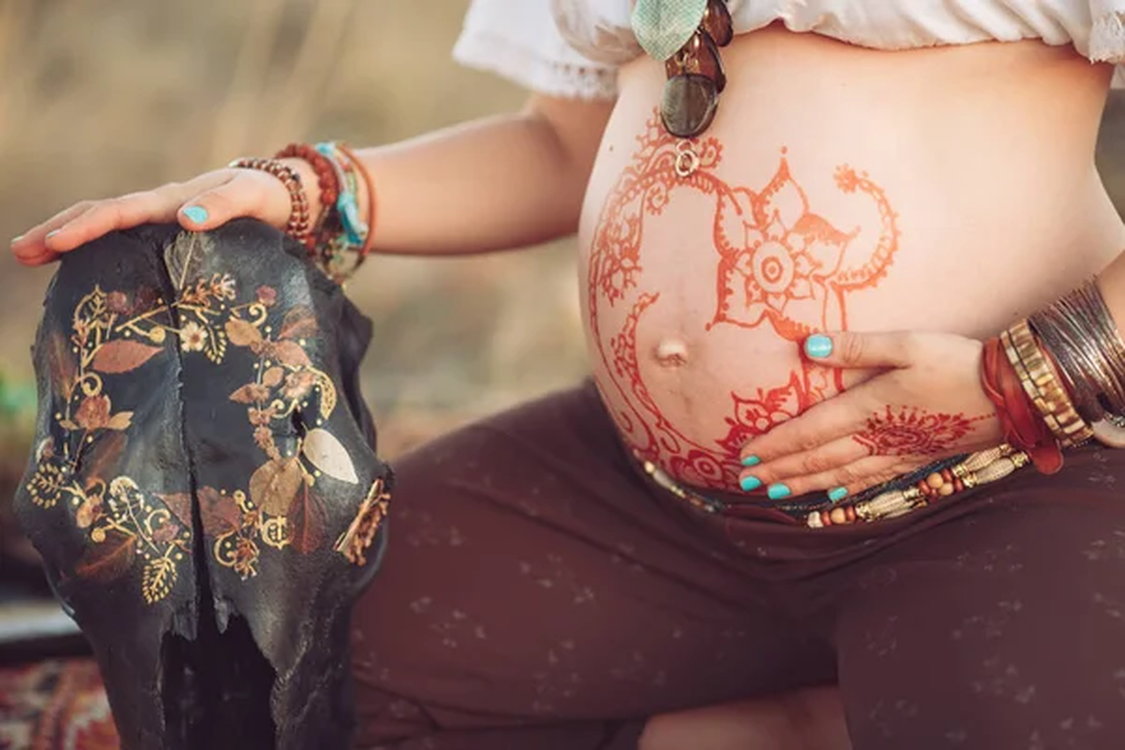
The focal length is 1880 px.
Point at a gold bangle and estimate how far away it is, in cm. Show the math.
Position in the image: (1045, 387)
Edges: (1009, 329), (1079, 445)
Size in the image = √((1079 − 1009)² + (445 − 329)²) = 135 px
Real size ≈ 6.8 cm
Distance from the camera = focal length × real size ÷ size in the image = 1880 × 6.8 ÷ 135 = 94.7 cm
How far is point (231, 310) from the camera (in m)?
1.004
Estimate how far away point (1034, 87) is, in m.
1.006
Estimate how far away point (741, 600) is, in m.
1.153
